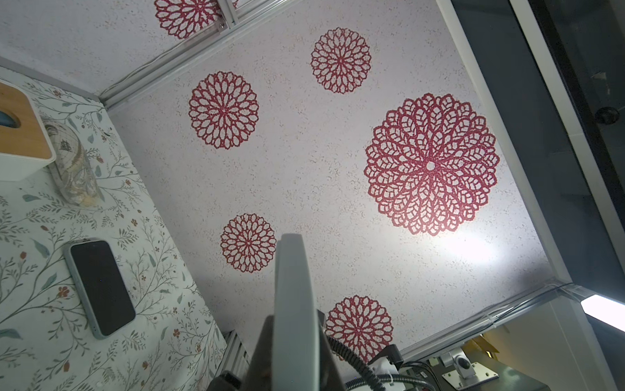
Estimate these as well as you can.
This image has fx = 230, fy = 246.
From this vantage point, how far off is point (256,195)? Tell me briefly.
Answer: Looking through the camera, point (256,195) is about 68.1 centimeters away.
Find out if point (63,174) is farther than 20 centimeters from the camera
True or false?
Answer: true
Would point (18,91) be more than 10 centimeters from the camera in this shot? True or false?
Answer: true
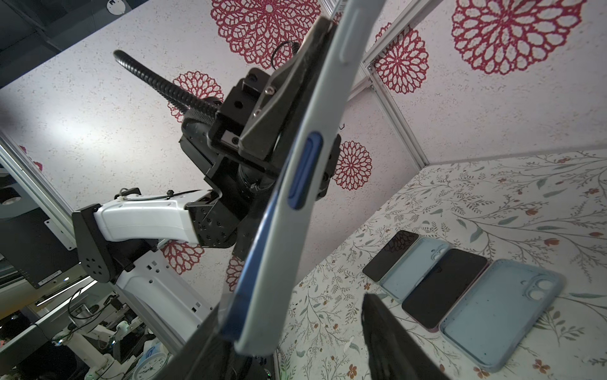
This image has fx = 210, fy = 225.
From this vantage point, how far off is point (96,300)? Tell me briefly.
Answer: Looking through the camera, point (96,300) is about 73.2 centimeters away.
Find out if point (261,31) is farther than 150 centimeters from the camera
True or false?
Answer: false
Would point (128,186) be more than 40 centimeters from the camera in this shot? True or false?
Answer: true
